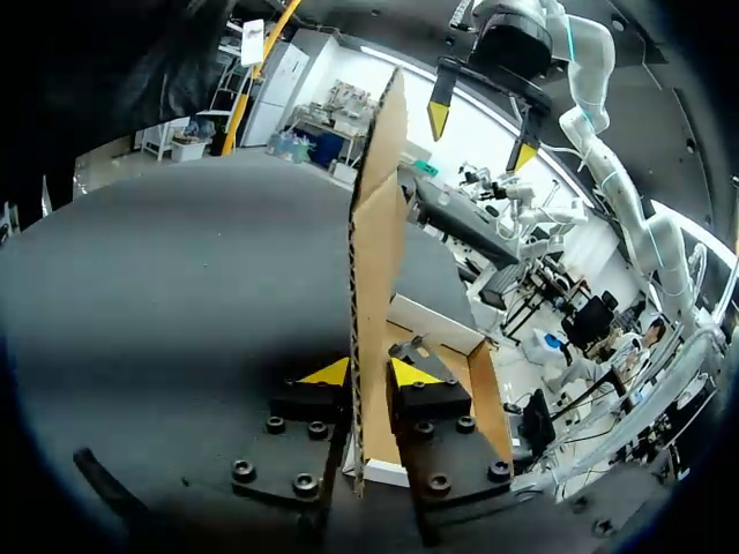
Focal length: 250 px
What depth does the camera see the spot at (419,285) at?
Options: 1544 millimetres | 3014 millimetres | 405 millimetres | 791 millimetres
405 millimetres
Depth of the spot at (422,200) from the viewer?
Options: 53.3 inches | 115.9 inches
53.3 inches
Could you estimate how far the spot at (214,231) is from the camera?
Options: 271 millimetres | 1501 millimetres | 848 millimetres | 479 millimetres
271 millimetres
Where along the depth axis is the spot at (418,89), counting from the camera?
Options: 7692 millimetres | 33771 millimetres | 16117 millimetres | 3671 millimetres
3671 millimetres
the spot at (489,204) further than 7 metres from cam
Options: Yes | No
No
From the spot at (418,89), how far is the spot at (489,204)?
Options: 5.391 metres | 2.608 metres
2.608 metres
